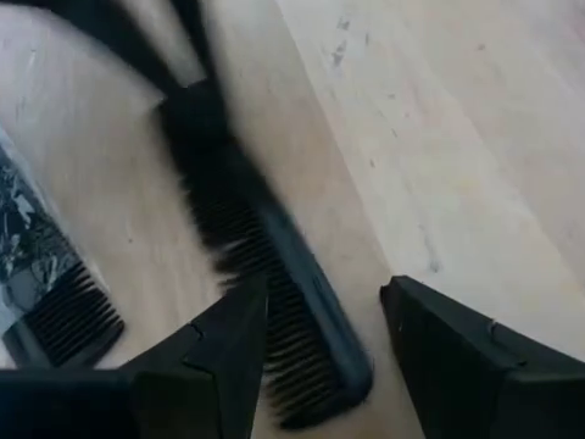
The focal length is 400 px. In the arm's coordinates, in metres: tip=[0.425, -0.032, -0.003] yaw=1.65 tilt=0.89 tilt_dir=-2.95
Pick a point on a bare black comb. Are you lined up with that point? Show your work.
Bare black comb: pixel (293, 283)
Going straight down, the gripper lands at: (323, 291)
Error right in the image: about -0.007 m
Error up in the image: about 0.000 m
Image right, in the arm's axes = (cos(yaw), sin(yaw)) = (cos(1.65), sin(1.65)) = (-0.079, 0.997)
Image up, in the arm's axes = (-sin(yaw), cos(yaw)) = (-0.997, -0.079)
Move = error right * image right + error up * image up = -0.007 * (-0.079, 0.997) + 0.000 * (-0.997, -0.079) = (0.001, -0.007) m
Target = tip + move = (0.425, -0.032) + (0.001, -0.007) = (0.426, -0.039) m
Length of the move = sqrt(0.001^2 + (-0.007)^2) = 0.007 m
Lined up (within 0.02 m)? 0.007 < 0.02, so yes
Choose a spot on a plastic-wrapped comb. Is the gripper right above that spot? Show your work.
Plastic-wrapped comb: pixel (11, 249)
Going straight down, the gripper lands at: (323, 291)
Error right in the image: about -0.086 m
Error up in the image: about 0.011 m
Image right, in the arm's axes = (cos(yaw), sin(yaw)) = (cos(1.65), sin(1.65)) = (-0.079, 0.997)
Image up, in the arm's axes = (-sin(yaw), cos(yaw)) = (-0.997, -0.079)
Move = error right * image right + error up * image up = -0.086 * (-0.079, 0.997) + 0.011 * (-0.997, -0.079) = (-0.004, -0.087) m
Target = tip + move = (0.425, -0.032) + (-0.004, -0.087) = (0.421, -0.119) m
Length of the move = sqrt((-0.004)^2 + (-0.087)^2) = 0.087 m
Lined up (within 0.02 m)? 0.087 >= 0.02, so no
